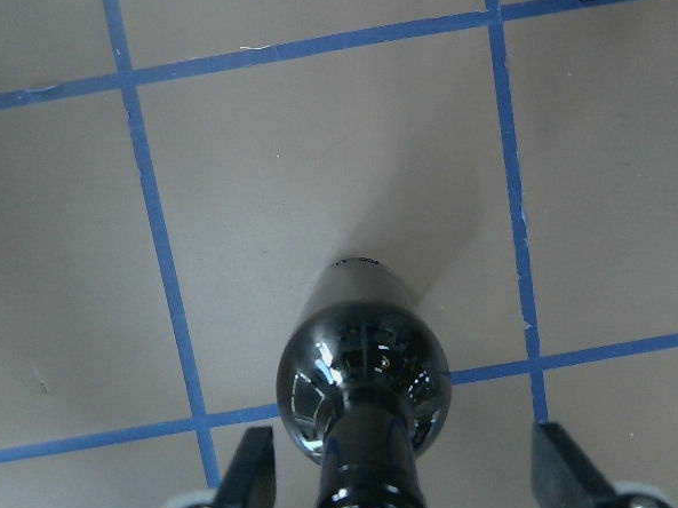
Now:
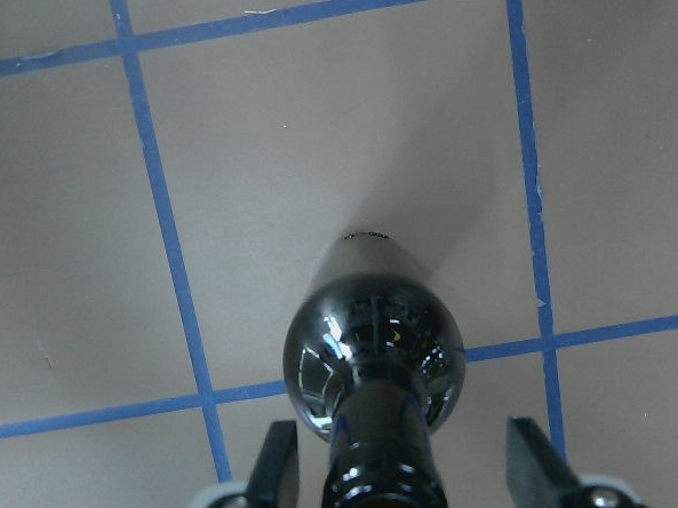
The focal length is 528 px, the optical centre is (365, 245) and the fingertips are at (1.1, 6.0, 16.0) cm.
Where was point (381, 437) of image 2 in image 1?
[368, 459]
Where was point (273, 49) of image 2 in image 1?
[267, 83]
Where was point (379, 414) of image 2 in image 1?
[367, 437]
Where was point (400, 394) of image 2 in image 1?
[388, 417]
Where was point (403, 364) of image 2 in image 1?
[390, 389]
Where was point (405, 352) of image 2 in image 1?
[393, 378]
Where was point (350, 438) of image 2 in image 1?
[340, 460]
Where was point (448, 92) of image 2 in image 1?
[435, 123]
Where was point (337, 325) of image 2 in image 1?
[329, 351]
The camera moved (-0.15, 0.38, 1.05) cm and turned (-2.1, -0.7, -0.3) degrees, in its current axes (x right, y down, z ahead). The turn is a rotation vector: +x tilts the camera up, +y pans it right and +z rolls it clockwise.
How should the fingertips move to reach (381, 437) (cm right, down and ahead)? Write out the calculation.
Match in image 1: (368, 459)
Lens distortion: small
Corrected for the turn = (368, 459) rotated by (2.1, 0.7, 0.3) degrees = (373, 437)
Disparity in x = 373 - 381 = -8 px, too small to triangulate
Depth ≈ 14.2 cm
Right of the camera = (x - centre x) × depth / focal length = (381 - 365) × 14.2 / 528 = 0.4 cm
Down from the camera = (y - centre y) × depth / focal length = (437 - 245) × 14.2 / 528 = 5.2 cm
Offset = (right, down, depth) - fingertips = (0.4, 5.2, 14.2) - (1.1, 6.0, 16.0) = (-0.7, -0.8, -1.8) cm
Is that point where the fingertips would close? maybe
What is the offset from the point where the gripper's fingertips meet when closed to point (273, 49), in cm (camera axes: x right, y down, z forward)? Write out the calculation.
Match in image 1: (267, 83)
Lens distortion: small
Corrected for the turn = (267, 83) rotated by (2.1, 0.7, 0.3) degrees = (273, 61)
Disparity in y = 61 - 49 = 12 px
Pixels from centre = 61 - 245 = -184 px
Depth = (focal length × move down - pixels from centre × move ahead) / disparity = (528 × 0.38 - (-184) × 1.05) / 12 = (200.64 - (-193.2)) / 12 = 393.84 / 12 = 32.8 cm
Right of the camera = (x - centre x) × depth / focal length = (273 - 365) × 32.8 / 528 = -5.7 cm
Down from the camera = (y - centre y) × depth / focal length = (49 - 245) × 32.8 / 528 = -12.2 cm
Offset = (right, down, depth) - fingertips = (-5.7, -12.2, 32.8) - (1.1, 6.0, 16.0) = (-6.8, -18.2, 16.8) cm
Is that point where the fingertips would close? no
